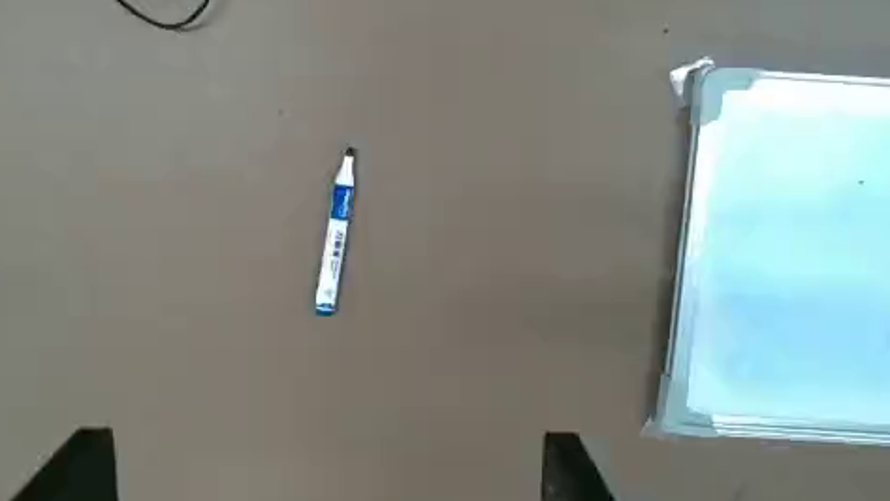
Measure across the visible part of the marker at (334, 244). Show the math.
Physical size: about 13.6 cm
Edges: (323, 315), (350, 147)
Size in pixels = sqrt((350 - 323)^2 + (315 - 147)^2) = 170 px
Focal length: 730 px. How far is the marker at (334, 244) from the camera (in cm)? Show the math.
Distance = focal length * physical size / size in pixels = 730 * 13.6 / 170 = 58.4 cm
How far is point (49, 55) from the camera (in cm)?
59.0
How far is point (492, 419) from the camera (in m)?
0.608
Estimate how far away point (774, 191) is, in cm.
57.4
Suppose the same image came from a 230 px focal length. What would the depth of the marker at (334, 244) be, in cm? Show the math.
Distance = focal length * physical size / size in pixels = 230 * 13.6 / 170 = 18.4 cm
